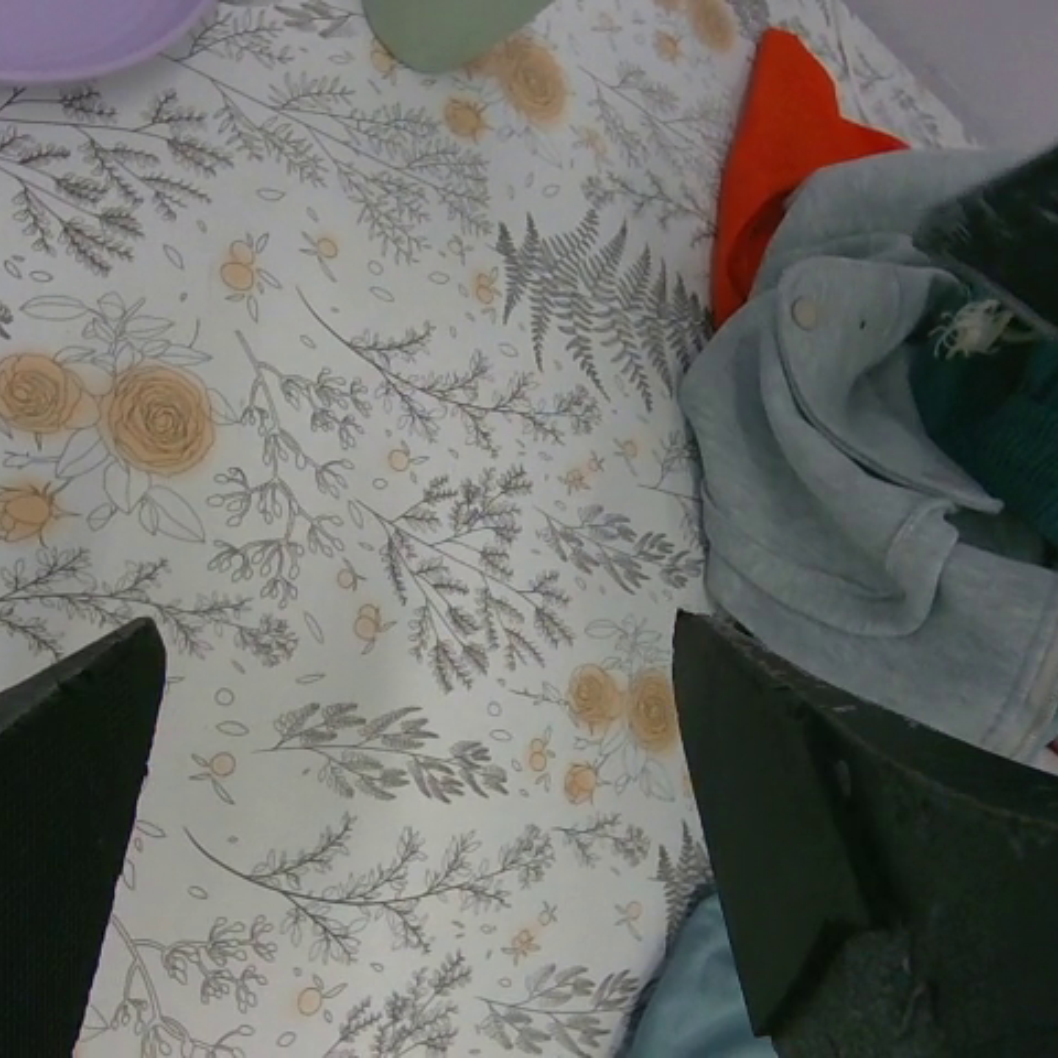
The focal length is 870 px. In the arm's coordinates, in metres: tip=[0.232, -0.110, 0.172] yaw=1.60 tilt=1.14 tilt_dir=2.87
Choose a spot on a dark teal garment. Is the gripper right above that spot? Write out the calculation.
Dark teal garment: at (1028, 417)
Where the gripper would land: (153, 671)
Gap right in the image ≈ 0.356 m
Gap up in the image ≈ 0.115 m
Image right, in the arm's axes = (cos(yaw), sin(yaw)) = (cos(1.60), sin(1.60)) = (-0.029, 1.000)
Image up, in the arm's axes = (-sin(yaw), cos(yaw)) = (-1.000, -0.029)
Move = gap right · image right + gap up · image up = 0.356 · (-0.029, 1.000) + 0.115 · (-1.000, -0.029) = (-0.125, 0.353) m
Goal = tip + move = (0.232, -0.110) + (-0.125, 0.353) = (0.107, 0.243) m
Length of the move = √((-0.125)² + 0.353²) = 0.374 m
Lined up (within 0.02 m)? 0.374 ≥ 0.02, so no
